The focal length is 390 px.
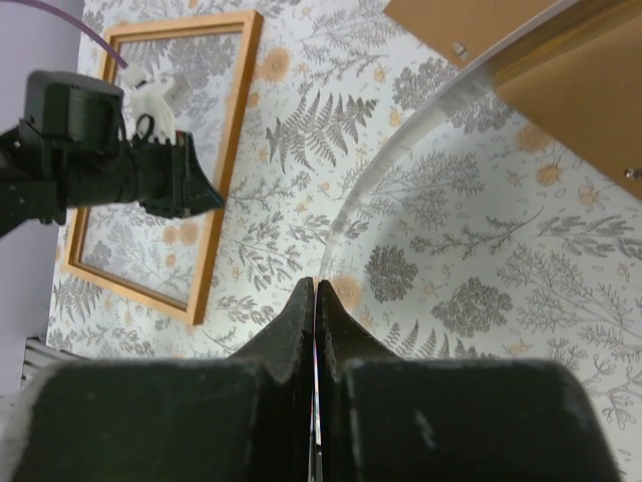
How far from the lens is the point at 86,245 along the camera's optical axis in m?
0.700

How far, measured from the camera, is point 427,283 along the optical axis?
0.409 m

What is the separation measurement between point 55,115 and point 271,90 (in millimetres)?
273

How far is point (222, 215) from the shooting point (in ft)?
1.800

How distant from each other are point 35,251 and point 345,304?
0.675 metres

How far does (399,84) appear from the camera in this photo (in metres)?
0.439

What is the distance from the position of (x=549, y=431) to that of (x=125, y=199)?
0.433 metres

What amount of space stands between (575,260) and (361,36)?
1.107 feet

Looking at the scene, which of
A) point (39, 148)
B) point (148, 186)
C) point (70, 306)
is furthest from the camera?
point (70, 306)

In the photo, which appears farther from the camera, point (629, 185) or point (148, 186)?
point (148, 186)

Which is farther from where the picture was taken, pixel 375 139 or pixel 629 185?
pixel 375 139

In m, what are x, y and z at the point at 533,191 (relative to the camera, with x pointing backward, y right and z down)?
(-0.368, 0.202, -0.048)

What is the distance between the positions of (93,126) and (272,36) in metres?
0.294

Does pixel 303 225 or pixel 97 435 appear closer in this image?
pixel 97 435

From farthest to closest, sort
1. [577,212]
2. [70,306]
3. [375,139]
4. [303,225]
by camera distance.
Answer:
[70,306]
[303,225]
[375,139]
[577,212]

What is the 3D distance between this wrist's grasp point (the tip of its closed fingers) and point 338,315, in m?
0.044

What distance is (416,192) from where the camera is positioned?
422 mm

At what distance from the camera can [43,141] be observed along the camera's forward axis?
0.323 m

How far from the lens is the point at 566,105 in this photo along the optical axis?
0.359m

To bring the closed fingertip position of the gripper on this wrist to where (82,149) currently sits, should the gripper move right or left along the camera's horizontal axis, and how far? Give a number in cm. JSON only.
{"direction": "left", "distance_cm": 20.7}

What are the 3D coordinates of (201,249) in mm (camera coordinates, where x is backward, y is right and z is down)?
(-549, -165, 10)

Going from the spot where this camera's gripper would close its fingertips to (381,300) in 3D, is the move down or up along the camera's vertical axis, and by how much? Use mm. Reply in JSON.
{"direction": "down", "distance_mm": 46}

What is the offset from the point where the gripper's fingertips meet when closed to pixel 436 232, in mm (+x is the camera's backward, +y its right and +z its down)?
(-259, 124, -28)

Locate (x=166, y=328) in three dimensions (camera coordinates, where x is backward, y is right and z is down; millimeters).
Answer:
(-589, -231, 130)

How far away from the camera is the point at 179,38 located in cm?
62.0

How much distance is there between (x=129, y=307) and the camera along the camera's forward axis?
0.632 m

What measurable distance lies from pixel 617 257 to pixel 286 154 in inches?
14.44
